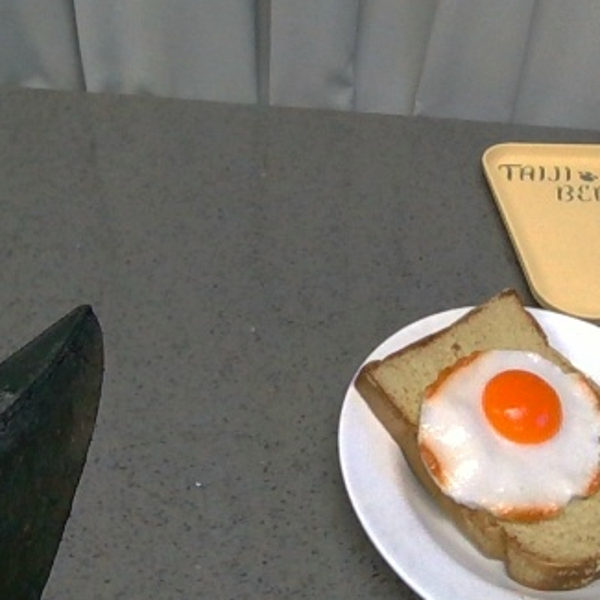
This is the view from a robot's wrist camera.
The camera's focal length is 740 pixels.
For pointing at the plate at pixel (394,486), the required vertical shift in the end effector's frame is down.
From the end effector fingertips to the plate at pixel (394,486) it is 0.28 m.
